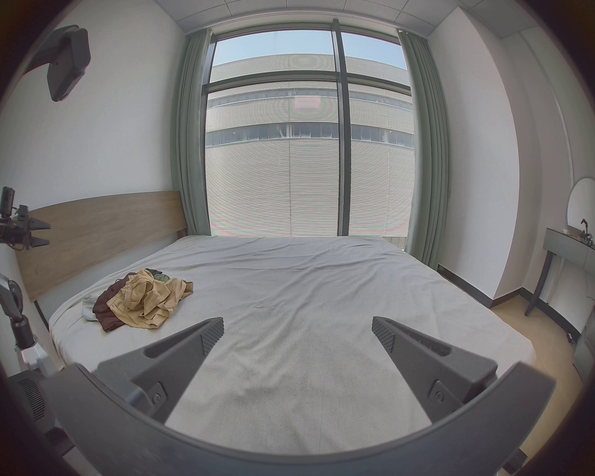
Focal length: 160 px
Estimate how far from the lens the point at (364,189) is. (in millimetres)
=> Around 1415 mm
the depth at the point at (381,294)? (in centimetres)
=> Around 58.0 cm
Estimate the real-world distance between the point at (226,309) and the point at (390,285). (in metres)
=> Around 0.680 m
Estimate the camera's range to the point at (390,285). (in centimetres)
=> Around 63.6 cm
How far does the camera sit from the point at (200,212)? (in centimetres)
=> Around 144.9 cm
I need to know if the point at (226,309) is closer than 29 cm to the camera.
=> No
